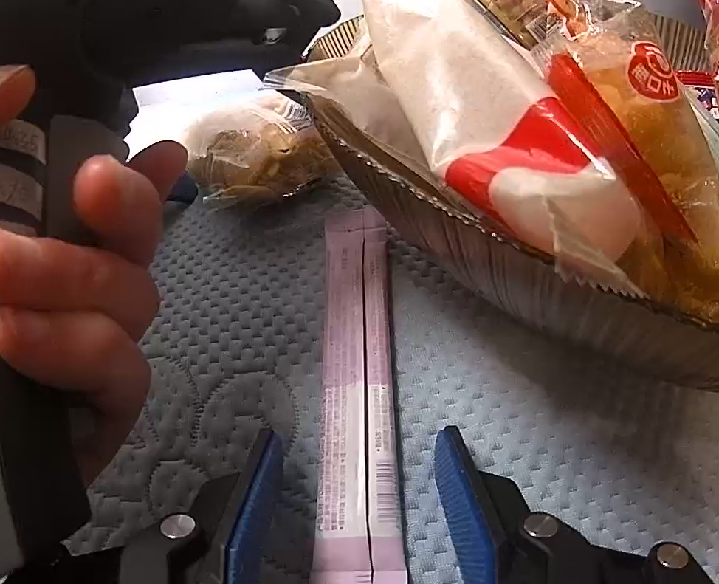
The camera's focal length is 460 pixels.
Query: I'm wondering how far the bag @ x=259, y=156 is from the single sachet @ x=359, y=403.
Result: I'd say 111 mm.
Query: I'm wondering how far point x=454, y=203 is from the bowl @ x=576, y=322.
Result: I'd say 32 mm.
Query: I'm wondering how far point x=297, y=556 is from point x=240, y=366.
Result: I'd say 66 mm.
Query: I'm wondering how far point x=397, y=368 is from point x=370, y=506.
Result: I'd say 46 mm.
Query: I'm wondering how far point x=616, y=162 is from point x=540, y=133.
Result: I'd say 35 mm.
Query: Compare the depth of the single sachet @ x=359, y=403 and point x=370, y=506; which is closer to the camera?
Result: Point x=370, y=506 is closer.
